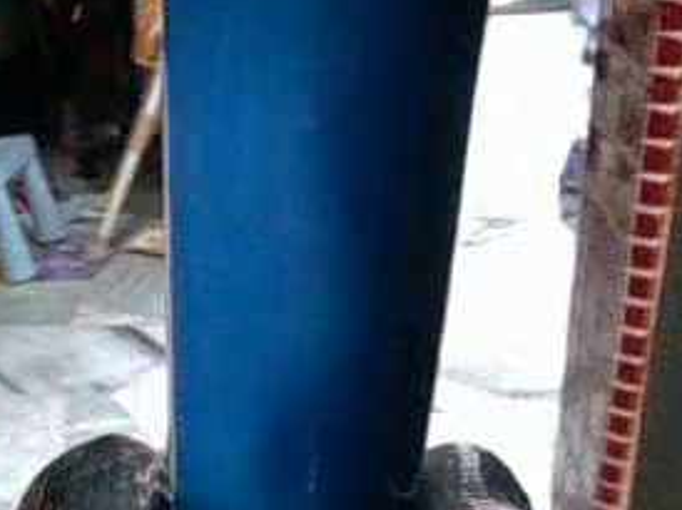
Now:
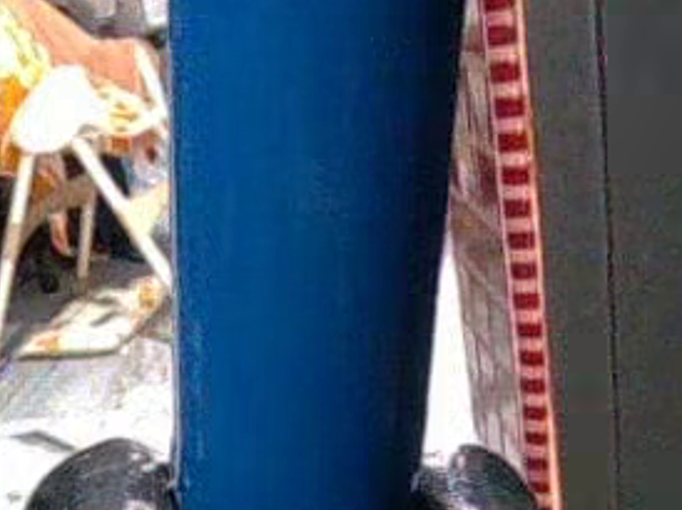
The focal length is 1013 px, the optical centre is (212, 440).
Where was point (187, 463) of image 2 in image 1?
on the gripper
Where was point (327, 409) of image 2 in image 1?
moved
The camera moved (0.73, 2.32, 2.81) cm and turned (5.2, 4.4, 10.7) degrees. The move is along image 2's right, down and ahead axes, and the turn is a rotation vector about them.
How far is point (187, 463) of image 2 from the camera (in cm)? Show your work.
Same point in image 1: it moves with the camera, so can't triangulate
Estimated depth ≈ 8.0 cm
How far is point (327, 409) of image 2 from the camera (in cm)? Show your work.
Same point in image 1: it moved, so can't triangulate
Estimated depth ≈ 7.4 cm
